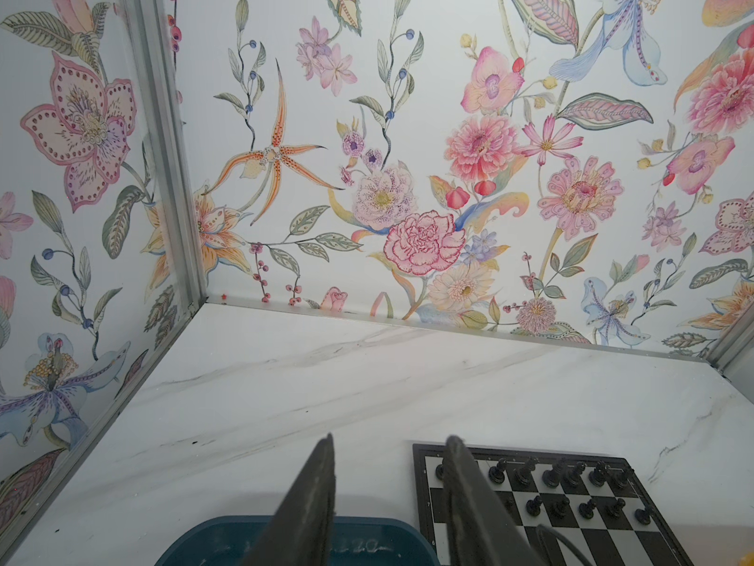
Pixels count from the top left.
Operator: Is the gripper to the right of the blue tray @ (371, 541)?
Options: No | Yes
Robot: Yes
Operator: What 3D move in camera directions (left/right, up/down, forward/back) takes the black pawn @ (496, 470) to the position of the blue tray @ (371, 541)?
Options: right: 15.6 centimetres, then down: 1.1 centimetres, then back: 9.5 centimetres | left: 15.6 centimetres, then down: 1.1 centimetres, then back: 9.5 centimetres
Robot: left: 15.6 centimetres, then down: 1.1 centimetres, then back: 9.5 centimetres
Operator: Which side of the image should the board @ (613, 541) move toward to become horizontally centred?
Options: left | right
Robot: left
